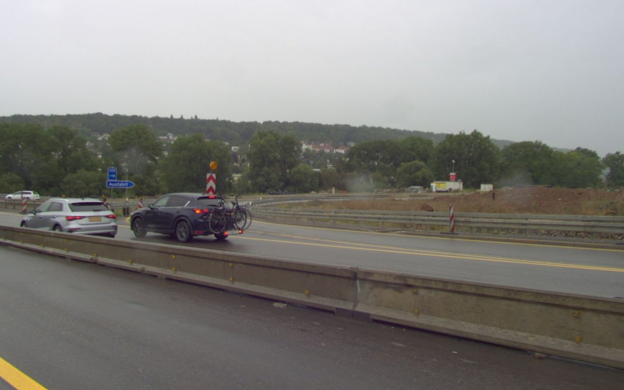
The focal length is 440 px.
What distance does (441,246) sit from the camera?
45.3ft

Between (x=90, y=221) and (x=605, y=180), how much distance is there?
68.6 feet

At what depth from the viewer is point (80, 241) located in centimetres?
980

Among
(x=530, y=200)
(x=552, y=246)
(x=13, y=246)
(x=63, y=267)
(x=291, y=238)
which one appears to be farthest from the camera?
(x=530, y=200)

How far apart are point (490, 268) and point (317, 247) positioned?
5.22 meters

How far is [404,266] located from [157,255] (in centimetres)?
517

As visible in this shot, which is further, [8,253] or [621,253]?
[621,253]

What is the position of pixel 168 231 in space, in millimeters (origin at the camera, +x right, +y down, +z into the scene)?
(-4835, 1214, 14321)

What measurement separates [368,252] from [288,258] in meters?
2.58

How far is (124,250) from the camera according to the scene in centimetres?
868

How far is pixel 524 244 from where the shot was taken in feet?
49.0

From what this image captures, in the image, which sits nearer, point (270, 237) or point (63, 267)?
point (63, 267)

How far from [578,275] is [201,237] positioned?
9739mm

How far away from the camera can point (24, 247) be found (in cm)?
1165

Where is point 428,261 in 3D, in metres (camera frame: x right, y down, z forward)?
(2.71, 1.50, 10.48)

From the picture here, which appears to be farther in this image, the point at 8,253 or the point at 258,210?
the point at 258,210

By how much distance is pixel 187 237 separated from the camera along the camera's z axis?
548 inches

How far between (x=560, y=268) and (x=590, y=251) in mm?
4094

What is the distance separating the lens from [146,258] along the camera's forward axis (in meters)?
8.12

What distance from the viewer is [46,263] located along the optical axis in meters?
9.72

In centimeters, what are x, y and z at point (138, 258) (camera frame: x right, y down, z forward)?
(-343, 123, 830)

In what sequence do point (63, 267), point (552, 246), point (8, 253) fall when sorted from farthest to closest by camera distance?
1. point (552, 246)
2. point (8, 253)
3. point (63, 267)

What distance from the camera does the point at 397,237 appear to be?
17.1 metres
